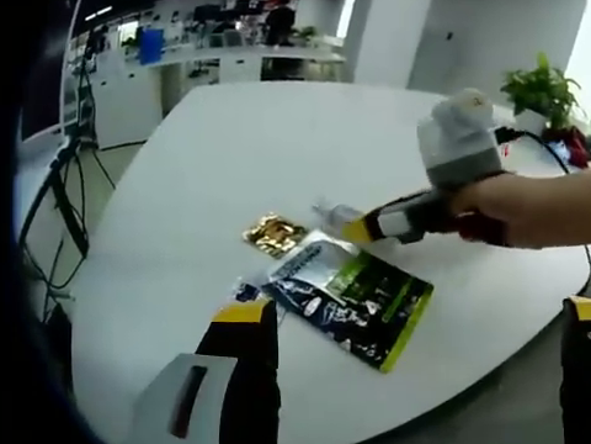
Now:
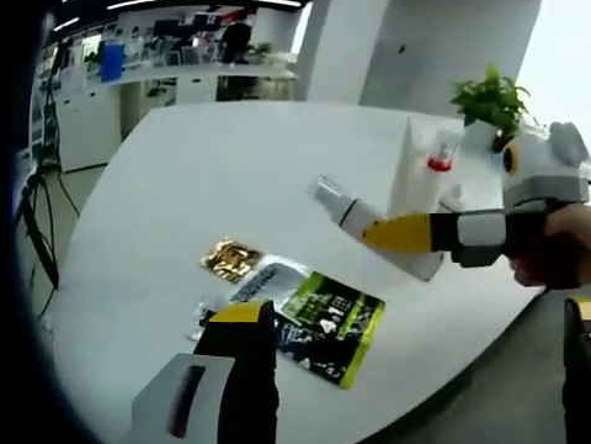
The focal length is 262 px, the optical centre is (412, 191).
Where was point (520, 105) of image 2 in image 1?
[570, 97]
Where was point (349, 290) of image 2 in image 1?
[396, 271]
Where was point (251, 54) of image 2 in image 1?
[296, 37]
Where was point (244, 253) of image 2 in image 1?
[289, 229]
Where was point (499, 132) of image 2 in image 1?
[548, 123]
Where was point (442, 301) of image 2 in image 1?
[489, 289]
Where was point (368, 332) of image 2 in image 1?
[414, 315]
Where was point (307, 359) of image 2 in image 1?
[348, 340]
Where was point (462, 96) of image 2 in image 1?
[512, 85]
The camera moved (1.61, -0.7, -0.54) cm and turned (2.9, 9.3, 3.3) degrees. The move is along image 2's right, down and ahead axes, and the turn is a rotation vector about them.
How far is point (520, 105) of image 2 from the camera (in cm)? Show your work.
Match in image 1: (570, 97)
Lens distortion: too large to triangulate
Estimated depth ≈ 102.9 cm
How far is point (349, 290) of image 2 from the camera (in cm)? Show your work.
Match in image 1: (396, 271)
Lens distortion: too large to triangulate
Estimated depth ≈ 28.1 cm
